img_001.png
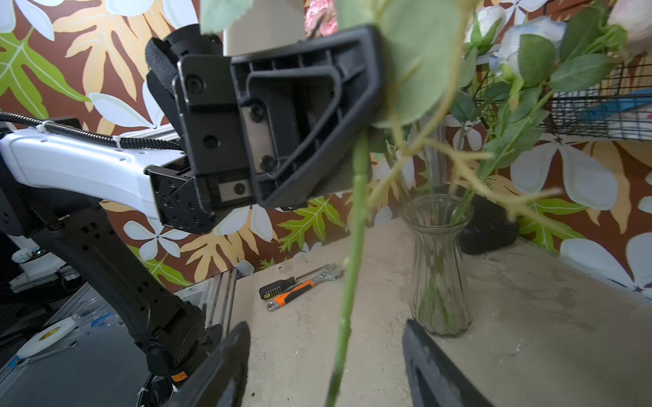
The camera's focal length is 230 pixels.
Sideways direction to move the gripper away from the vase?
Left.

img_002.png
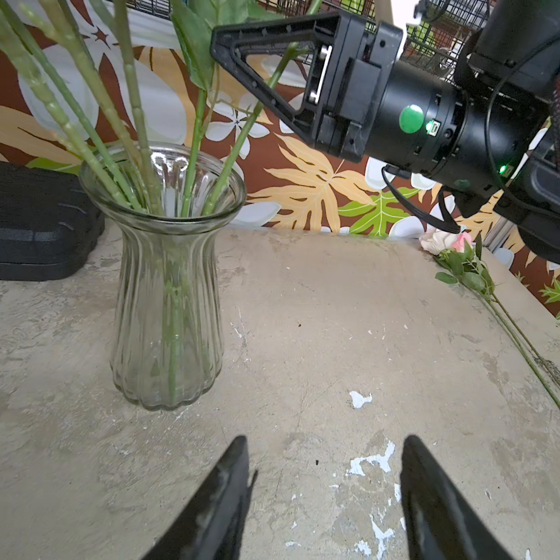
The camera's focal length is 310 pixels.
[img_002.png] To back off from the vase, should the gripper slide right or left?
Right.

